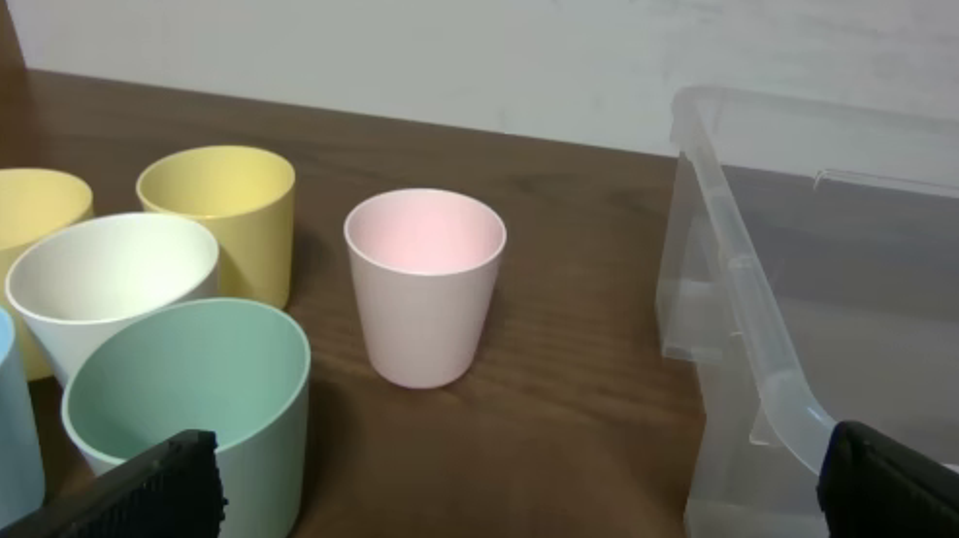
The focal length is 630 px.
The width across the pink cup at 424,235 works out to 0.07 m.
